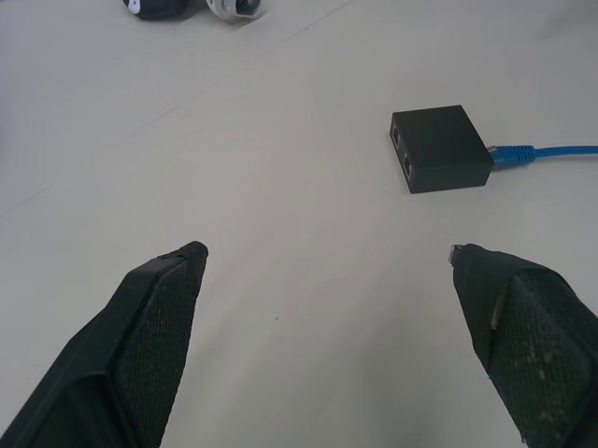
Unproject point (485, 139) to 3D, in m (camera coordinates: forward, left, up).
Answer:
(0.238, -0.122, 0.057)

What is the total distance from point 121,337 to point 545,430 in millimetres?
74

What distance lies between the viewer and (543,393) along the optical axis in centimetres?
6.4

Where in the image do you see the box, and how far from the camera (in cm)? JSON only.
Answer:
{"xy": [439, 147], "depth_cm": 21.2}

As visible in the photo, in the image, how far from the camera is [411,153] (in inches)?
8.32

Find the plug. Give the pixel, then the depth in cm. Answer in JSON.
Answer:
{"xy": [509, 156], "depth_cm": 21.5}

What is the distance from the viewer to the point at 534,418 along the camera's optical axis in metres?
0.066

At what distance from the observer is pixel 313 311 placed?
6.62 inches

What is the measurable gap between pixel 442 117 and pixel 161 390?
0.218 m

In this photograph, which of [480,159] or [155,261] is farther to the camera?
[480,159]

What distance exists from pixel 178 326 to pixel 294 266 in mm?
110

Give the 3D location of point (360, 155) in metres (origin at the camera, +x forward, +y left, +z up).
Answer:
(0.241, -0.040, 0.047)

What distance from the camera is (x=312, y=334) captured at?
0.158 m

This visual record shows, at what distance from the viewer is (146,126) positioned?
0.947 feet

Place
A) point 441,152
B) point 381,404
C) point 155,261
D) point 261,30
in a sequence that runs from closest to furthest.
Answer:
point 155,261, point 381,404, point 441,152, point 261,30

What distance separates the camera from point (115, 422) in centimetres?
5.8

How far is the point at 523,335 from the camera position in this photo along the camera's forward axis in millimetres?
69

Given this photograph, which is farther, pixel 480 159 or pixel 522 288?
pixel 480 159

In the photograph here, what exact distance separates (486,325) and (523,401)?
0.054 feet
